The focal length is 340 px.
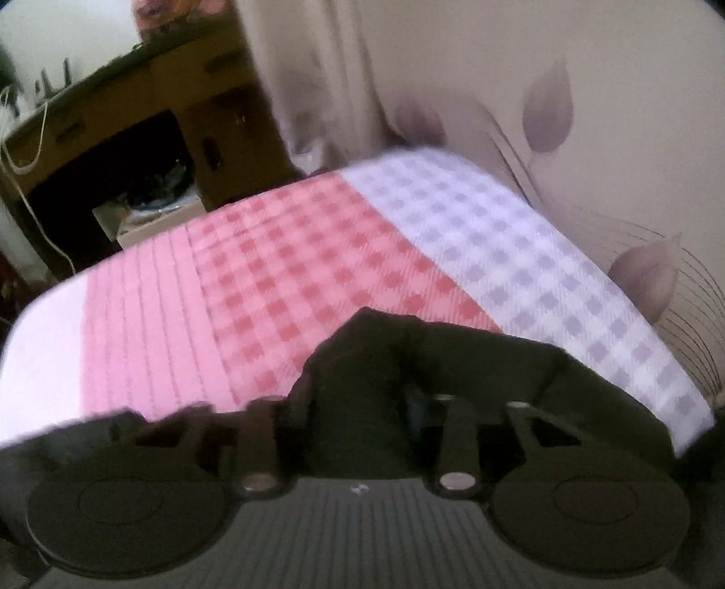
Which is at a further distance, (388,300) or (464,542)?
(388,300)

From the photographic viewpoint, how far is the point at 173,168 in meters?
0.828

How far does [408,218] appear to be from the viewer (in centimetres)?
27.8

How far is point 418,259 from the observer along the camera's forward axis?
24.6cm

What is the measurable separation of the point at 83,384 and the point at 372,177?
328 mm

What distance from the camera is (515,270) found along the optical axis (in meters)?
0.229

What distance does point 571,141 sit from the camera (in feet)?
0.623

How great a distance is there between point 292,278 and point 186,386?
0.357 ft

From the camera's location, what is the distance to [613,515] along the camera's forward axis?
0.040 metres

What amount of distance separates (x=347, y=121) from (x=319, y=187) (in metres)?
0.134

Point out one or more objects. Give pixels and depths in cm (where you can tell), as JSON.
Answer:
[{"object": "brown wooden desk", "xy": [150, 109], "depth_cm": 55.0}, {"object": "black garment", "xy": [363, 363]}, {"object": "checked cover", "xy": [272, 272], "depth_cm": 25.3}]

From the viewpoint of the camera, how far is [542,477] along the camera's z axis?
0.177 feet

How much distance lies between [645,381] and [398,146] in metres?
0.352

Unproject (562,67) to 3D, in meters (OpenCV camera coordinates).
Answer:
(0.133, -0.165, 0.157)

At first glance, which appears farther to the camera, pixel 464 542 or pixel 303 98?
pixel 303 98

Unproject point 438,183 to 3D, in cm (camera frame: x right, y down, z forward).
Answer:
(7.0, -12.4, 30.7)

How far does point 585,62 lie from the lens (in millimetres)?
138

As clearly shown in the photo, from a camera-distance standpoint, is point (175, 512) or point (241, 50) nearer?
point (175, 512)
